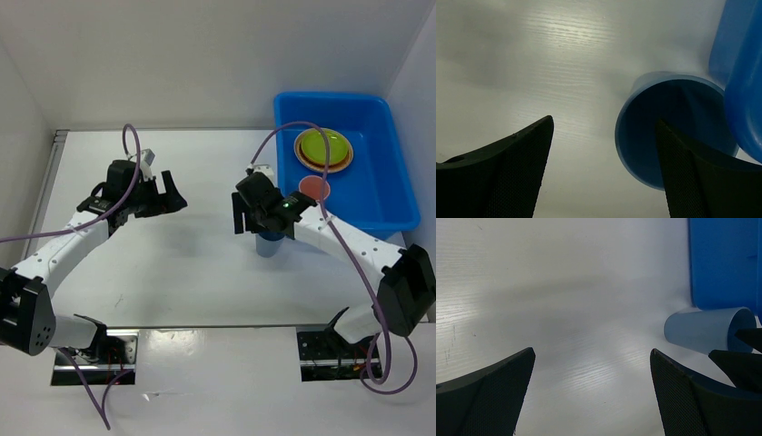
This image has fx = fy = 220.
How much lateral travel brings the tool tip in line with the bin @ (x=756, y=73)? (Unit: inches) -> 3.4 right
From where this photo was taken, how far away is the bin @ (x=756, y=73)? (Unit: inches) Digits only. -> 4.7
